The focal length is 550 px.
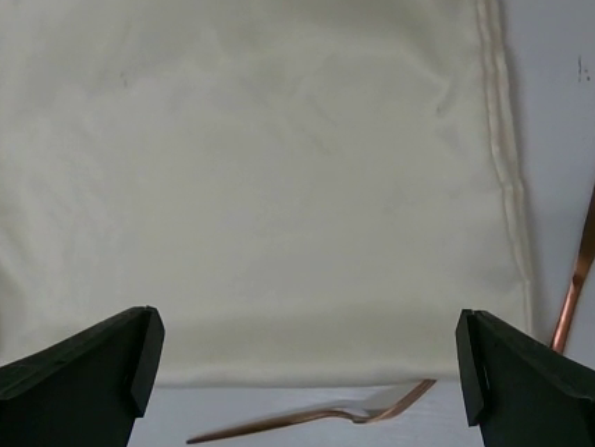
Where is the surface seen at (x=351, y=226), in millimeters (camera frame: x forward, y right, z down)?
(347, 34, 2)

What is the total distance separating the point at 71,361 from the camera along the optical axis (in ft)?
0.348

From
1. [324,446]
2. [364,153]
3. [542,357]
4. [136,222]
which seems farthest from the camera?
[136,222]

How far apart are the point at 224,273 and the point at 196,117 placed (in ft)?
0.364

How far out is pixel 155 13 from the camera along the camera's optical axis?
39.4cm

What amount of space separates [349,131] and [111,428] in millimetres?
251

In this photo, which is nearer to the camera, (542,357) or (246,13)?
(542,357)

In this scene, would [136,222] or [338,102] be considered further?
[136,222]

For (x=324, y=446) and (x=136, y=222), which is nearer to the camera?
(x=324, y=446)

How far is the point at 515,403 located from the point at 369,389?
262 mm

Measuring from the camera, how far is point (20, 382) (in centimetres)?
9.3

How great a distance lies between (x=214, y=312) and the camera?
0.402 meters

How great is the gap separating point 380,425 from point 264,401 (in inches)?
3.51

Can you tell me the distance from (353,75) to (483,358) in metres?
0.241

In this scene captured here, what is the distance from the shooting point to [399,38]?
32.0 centimetres

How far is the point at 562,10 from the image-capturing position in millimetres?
285

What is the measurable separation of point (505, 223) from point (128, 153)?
10.86 inches

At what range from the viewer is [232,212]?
0.384 m

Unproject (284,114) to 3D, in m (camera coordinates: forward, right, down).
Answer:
(0.359, -0.008, -0.070)

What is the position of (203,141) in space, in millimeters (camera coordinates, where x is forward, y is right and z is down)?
(387, -65, -57)

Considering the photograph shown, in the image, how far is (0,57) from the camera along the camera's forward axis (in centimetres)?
47.1

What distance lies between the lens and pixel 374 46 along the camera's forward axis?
1.075 ft

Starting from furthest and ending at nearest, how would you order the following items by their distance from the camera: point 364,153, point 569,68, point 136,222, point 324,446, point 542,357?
point 136,222 → point 324,446 → point 364,153 → point 569,68 → point 542,357
